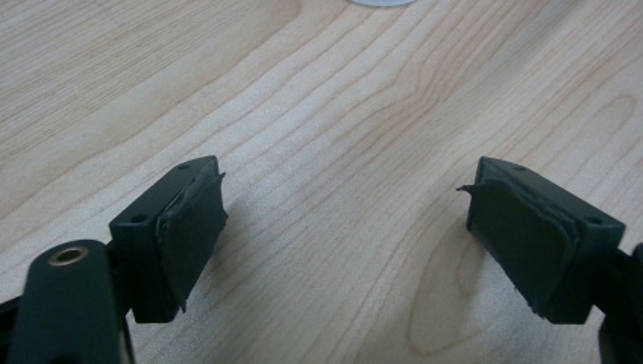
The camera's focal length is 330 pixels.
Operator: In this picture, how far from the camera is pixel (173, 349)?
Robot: Roughly 87 mm from the viewpoint.
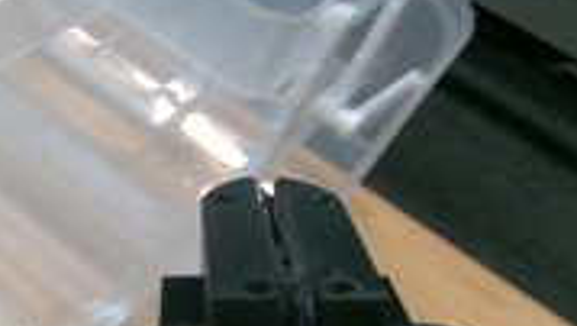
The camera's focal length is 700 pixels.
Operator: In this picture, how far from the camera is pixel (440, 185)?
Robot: Roughly 1517 mm from the viewpoint.
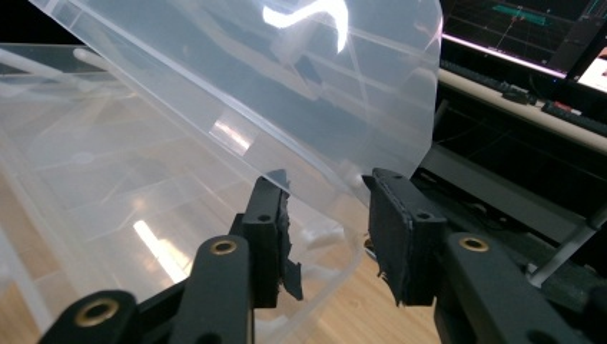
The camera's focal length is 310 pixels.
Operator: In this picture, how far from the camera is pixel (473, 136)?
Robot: Roughly 1666 mm from the viewpoint.
